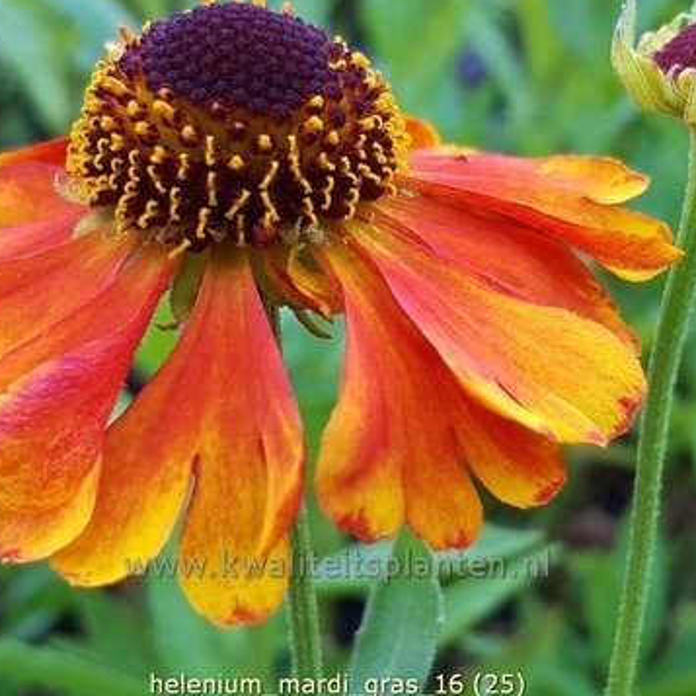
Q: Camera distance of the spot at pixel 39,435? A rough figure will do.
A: 5 inches
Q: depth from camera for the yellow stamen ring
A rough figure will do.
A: 5 inches
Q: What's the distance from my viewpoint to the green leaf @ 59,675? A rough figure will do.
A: 6 inches
